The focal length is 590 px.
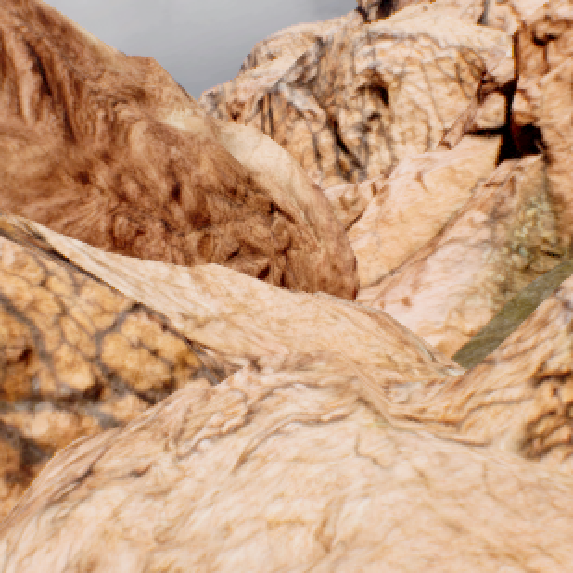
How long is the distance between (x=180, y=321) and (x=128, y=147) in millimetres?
4587

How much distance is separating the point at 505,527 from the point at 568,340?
67.3 inches

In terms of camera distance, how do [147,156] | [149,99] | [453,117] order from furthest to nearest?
[453,117] > [149,99] > [147,156]

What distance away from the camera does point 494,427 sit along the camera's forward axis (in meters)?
4.02

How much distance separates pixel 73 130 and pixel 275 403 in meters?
9.79

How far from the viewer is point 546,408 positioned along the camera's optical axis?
388 centimetres

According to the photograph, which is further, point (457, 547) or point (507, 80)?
point (507, 80)

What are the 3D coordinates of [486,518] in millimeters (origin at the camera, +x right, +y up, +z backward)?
(1005, -1149, -3070)

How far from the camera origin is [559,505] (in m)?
3.05

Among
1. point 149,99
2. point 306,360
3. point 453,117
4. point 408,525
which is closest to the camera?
point 408,525

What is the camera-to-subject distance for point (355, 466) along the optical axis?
3588 mm

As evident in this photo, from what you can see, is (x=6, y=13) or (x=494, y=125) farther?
(x=494, y=125)

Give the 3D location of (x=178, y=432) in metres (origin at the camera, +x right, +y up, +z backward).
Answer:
(-0.85, -1.14, -4.82)

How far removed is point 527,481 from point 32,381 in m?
5.04

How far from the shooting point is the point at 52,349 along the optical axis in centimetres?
673

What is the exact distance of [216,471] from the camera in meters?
4.17

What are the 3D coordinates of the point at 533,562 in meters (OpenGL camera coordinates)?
(1.07, -1.19, -2.68)

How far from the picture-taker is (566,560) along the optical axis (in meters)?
2.65

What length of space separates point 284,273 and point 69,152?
700 cm

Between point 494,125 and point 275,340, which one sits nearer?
point 275,340

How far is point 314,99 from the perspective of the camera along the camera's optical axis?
133 ft

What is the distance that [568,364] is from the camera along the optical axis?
403cm

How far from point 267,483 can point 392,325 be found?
1175cm
